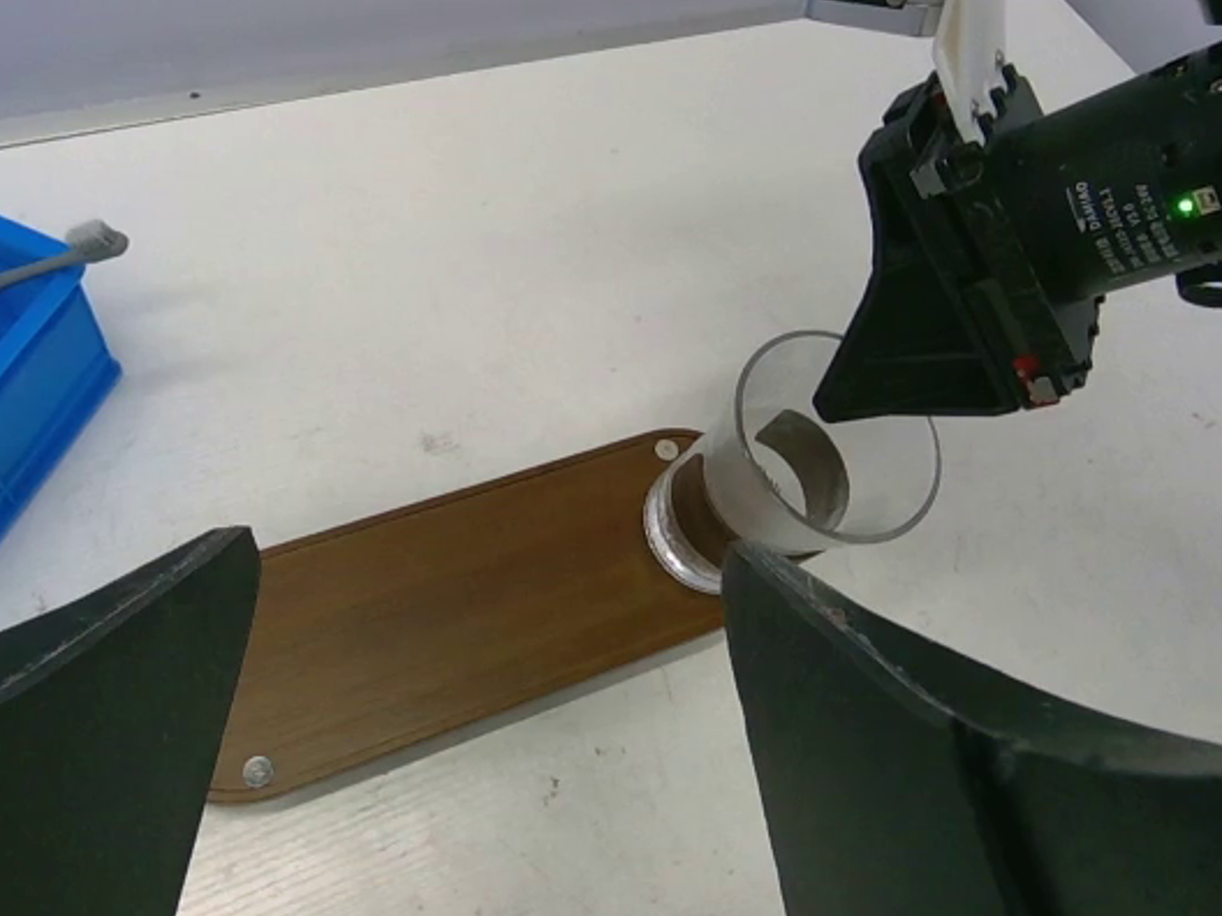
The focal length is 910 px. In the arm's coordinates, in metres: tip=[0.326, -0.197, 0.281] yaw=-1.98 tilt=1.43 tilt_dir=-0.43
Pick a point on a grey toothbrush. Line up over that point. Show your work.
Grey toothbrush: at (96, 244)
Going straight down, the gripper lands at: (418, 823)
Offset right in the picture ~ -0.148 m
Offset up in the picture ~ 0.194 m
Picture right, in the arm's axes = (cos(yaw), sin(yaw)) = (cos(-1.98), sin(-1.98)) = (-0.398, -0.917)
Picture up, in the arm's axes = (-sin(yaw), cos(yaw)) = (0.917, -0.398)
Move = offset right * picture right + offset up * picture up = -0.148 * (-0.398, -0.917) + 0.194 * (0.917, -0.398) = (0.237, 0.059) m
Target = tip + move = (0.326, -0.197) + (0.237, 0.059) = (0.563, -0.138) m
Length of the move = sqrt(0.237**2 + 0.059**2) = 0.244 m
Lined up already (within 0.02 m)? 0.244 >= 0.02, so no
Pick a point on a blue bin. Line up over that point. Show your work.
Blue bin: at (19, 366)
Going straight down, the gripper lands at: (418, 823)
Offset right in the picture ~ -0.176 m
Offset up in the picture ~ 0.156 m
Picture right, in the arm's axes = (cos(yaw), sin(yaw)) = (cos(-1.98), sin(-1.98)) = (-0.398, -0.917)
Picture up, in the arm's axes = (-sin(yaw), cos(yaw)) = (0.917, -0.398)
Move = offset right * picture right + offset up * picture up = -0.176 * (-0.398, -0.917) + 0.156 * (0.917, -0.398) = (0.213, 0.099) m
Target = tip + move = (0.326, -0.197) + (0.213, 0.099) = (0.539, -0.098) m
Length of the move = sqrt(0.213**2 + 0.099**2) = 0.235 m
Lined up already (within 0.02 m)? 0.235 >= 0.02, so no
